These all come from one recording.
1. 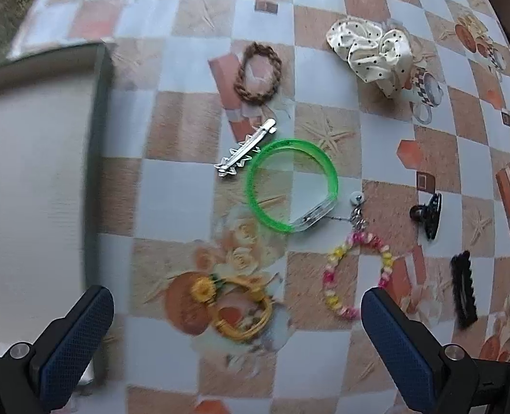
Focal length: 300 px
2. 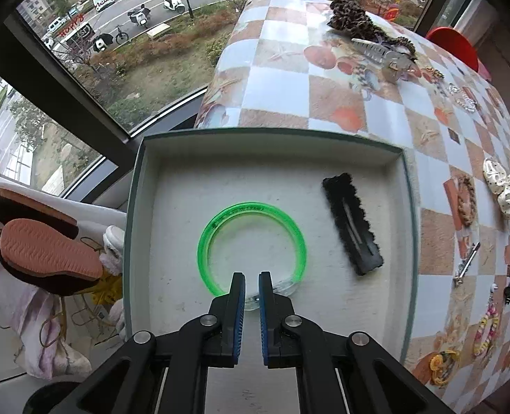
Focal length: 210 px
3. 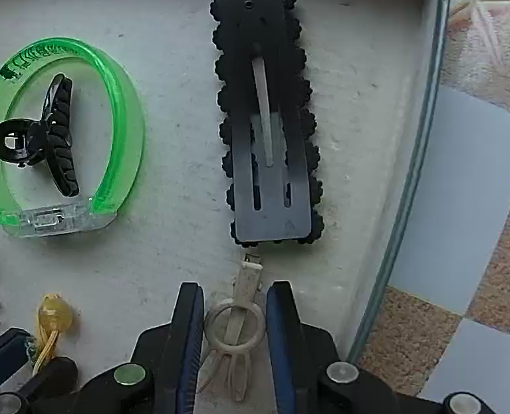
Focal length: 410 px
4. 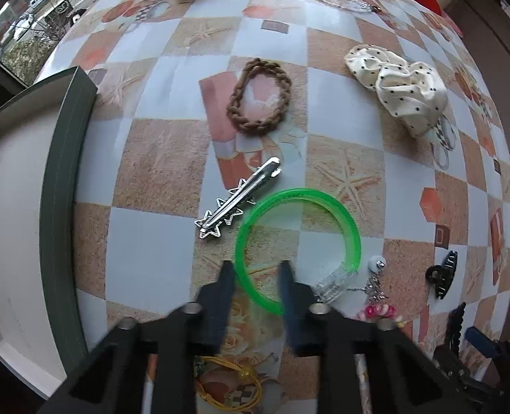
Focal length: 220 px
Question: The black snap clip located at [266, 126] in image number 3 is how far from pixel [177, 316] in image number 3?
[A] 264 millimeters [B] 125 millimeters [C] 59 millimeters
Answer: C

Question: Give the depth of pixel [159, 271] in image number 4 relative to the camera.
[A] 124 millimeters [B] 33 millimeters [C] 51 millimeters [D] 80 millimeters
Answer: A

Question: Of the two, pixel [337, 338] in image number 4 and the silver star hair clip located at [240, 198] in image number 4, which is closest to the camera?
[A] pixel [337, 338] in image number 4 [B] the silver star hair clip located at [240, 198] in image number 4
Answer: A

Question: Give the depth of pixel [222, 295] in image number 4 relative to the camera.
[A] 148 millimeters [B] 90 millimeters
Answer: B

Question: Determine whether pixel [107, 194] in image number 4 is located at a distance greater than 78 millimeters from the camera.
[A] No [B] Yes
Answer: B

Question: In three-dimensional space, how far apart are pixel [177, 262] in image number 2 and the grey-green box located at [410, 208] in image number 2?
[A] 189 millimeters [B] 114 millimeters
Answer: A

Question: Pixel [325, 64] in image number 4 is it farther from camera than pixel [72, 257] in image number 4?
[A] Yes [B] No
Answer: A

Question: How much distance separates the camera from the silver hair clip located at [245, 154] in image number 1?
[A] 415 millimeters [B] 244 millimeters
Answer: B

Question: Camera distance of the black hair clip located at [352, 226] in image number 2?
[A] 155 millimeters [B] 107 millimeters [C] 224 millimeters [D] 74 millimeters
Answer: A

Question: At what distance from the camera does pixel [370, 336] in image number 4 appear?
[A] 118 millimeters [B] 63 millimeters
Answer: B

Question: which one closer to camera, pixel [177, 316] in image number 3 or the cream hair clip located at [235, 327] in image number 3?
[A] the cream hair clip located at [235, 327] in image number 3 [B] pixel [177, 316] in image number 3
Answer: B

